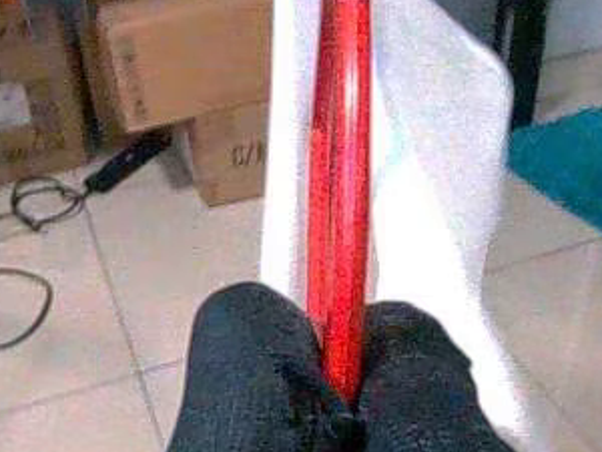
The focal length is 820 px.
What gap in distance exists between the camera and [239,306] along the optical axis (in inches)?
3.37

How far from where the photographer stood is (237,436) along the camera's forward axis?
67mm

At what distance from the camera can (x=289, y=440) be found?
0.067 metres

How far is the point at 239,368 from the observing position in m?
0.074

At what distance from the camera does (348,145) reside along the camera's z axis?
0.089 metres

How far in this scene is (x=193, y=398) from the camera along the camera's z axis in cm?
7.5
